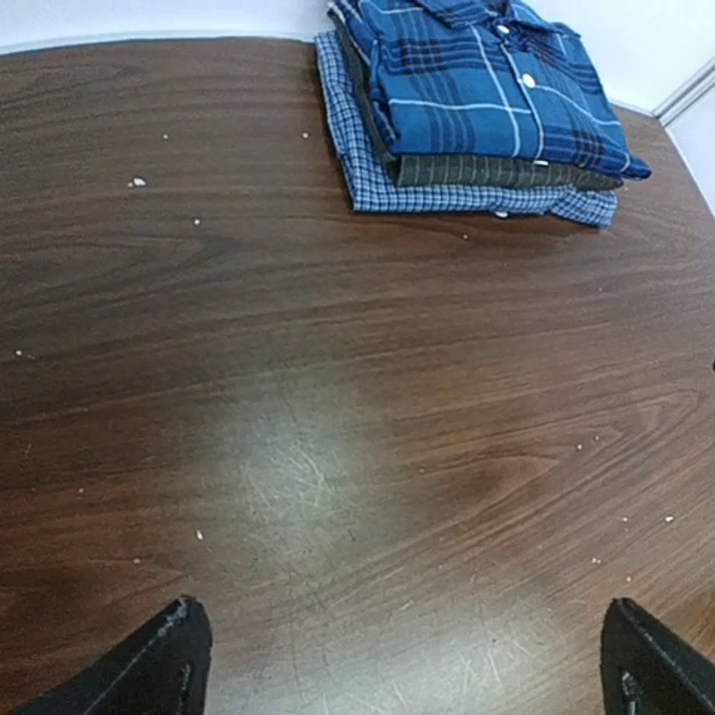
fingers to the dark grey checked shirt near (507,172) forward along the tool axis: 339 mm.
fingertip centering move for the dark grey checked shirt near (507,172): Right: 80 mm, then up: 79 mm.
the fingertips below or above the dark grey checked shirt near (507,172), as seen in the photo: Below.
